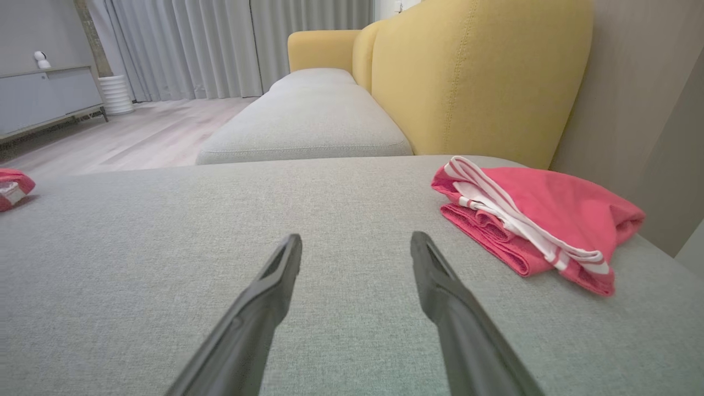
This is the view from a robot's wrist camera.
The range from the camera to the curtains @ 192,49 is 3.196 m.
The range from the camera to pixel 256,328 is 0.071 m.
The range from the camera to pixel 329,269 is 0.231 m.
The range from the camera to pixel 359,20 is 3.238 m.
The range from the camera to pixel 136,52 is 3.133 m.
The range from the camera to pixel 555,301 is 0.210 m.
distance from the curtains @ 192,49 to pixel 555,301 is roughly 4.230 m
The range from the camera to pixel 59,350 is 0.174 m.
